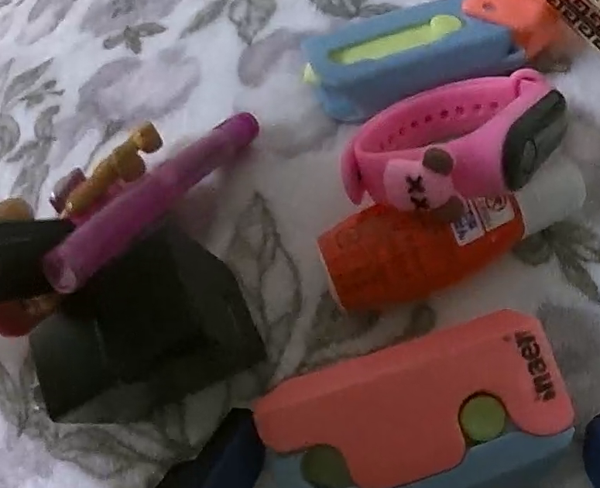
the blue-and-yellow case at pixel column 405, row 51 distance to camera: 0.141 metres
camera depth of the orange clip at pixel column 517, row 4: 0.137 metres
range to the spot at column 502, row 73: 0.142 metres
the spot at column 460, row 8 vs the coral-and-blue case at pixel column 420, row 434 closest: the coral-and-blue case at pixel column 420, row 434
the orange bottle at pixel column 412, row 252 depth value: 0.113 metres
